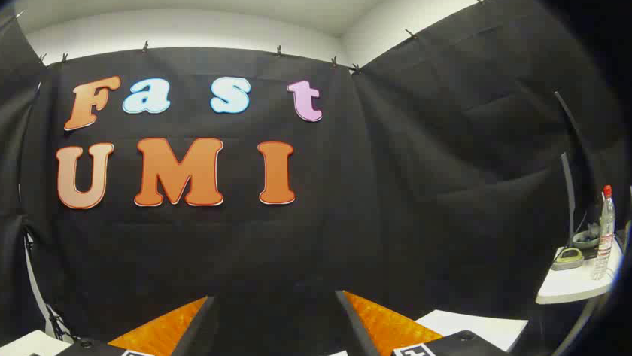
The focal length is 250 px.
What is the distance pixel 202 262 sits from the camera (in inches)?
36.76

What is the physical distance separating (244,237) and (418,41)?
1.54 m

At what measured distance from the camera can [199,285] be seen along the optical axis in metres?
0.90

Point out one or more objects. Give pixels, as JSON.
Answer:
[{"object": "white table", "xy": [573, 286]}, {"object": "clear bottle", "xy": [604, 231]}]

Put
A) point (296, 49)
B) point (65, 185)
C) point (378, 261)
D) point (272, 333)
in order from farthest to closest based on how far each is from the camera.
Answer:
point (296, 49), point (378, 261), point (272, 333), point (65, 185)

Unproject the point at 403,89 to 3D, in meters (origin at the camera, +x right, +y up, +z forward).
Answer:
(0.529, 0.594, 1.306)

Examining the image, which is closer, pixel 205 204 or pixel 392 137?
pixel 205 204

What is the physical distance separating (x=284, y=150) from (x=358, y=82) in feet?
2.82

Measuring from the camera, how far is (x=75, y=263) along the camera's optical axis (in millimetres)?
668

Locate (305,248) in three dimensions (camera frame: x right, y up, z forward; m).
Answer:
(-0.043, -0.393, 1.156)

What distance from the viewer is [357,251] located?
1274 mm

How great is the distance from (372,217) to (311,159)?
0.52m

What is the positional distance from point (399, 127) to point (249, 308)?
4.455 feet

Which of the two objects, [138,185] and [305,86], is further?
[305,86]

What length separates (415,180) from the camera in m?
1.24

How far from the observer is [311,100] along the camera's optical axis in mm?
1393

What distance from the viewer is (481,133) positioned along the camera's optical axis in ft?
2.96

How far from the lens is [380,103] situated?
1463 mm
